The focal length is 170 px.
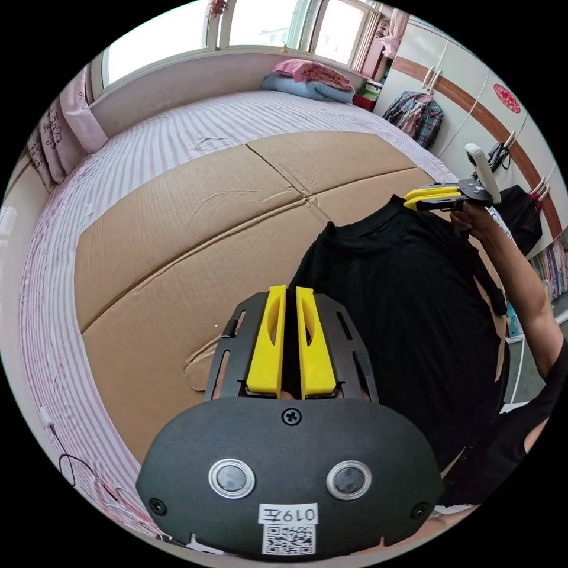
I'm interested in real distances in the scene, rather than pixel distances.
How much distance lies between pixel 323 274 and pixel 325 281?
0.041 ft

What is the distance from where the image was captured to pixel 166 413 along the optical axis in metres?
0.174

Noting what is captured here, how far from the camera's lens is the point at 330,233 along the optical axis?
29.8cm

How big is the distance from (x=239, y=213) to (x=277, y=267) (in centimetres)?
14.2

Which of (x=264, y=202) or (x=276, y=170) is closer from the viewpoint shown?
(x=264, y=202)

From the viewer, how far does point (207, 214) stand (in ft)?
0.985

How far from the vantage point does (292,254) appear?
29.5cm

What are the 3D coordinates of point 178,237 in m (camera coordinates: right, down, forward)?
(-0.211, -0.097, 0.275)

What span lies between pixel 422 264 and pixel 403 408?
319 mm

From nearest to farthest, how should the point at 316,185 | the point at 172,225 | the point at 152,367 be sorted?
1. the point at 152,367
2. the point at 172,225
3. the point at 316,185

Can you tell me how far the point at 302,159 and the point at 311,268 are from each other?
36.9 cm

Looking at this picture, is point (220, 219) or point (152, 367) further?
point (220, 219)

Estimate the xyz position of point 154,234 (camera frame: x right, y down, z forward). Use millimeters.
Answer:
(-276, -109, 269)

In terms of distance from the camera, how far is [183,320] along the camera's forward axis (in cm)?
23.1

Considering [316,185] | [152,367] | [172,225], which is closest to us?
[152,367]

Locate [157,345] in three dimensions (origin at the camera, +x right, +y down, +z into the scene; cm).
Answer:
(-21.0, 9.5, 21.0)

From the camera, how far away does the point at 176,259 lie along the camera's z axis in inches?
10.31

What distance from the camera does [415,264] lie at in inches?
12.50

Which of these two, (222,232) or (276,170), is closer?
(222,232)

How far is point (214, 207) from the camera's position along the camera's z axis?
1.010 feet

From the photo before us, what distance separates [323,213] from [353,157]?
364mm

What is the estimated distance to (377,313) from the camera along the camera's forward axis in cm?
26.8

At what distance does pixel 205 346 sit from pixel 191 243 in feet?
0.612
